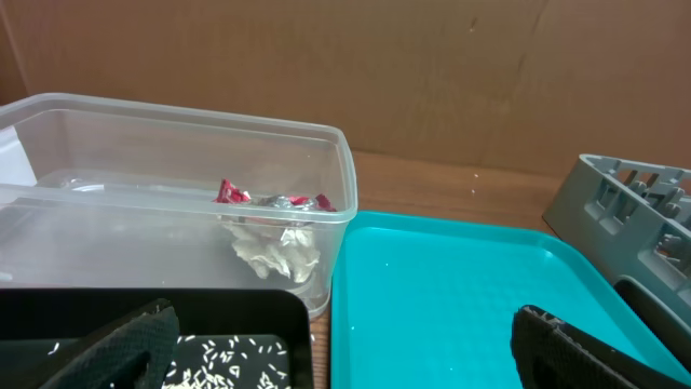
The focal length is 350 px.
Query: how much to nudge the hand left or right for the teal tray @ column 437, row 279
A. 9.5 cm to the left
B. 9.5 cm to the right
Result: B.
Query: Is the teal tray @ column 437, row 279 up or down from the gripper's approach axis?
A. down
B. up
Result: A.
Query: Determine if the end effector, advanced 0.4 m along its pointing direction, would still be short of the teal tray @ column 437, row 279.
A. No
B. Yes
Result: A.
